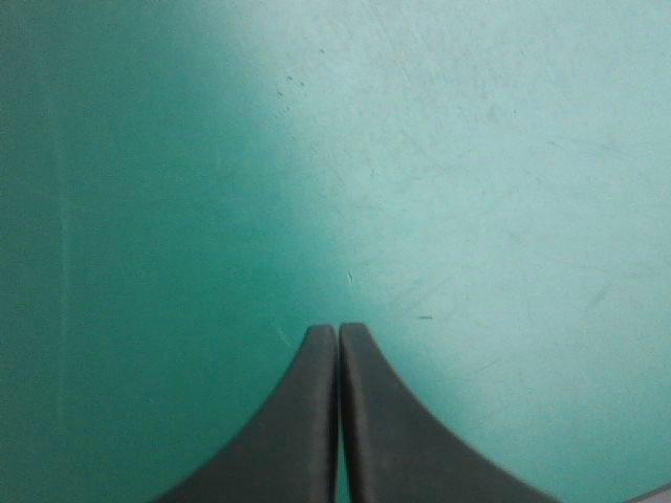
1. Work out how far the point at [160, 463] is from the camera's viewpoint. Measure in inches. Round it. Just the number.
11
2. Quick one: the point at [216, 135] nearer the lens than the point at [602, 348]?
no
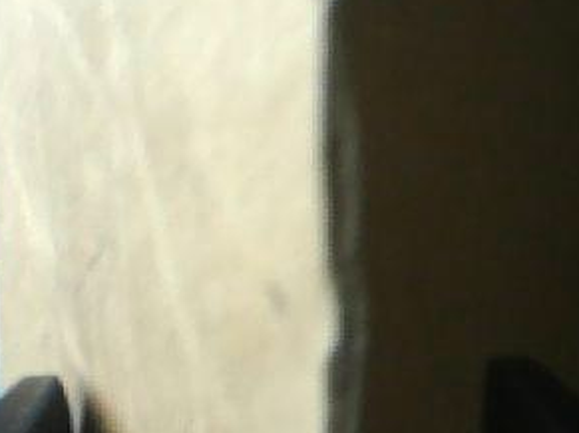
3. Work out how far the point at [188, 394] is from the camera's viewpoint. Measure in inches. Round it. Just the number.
4
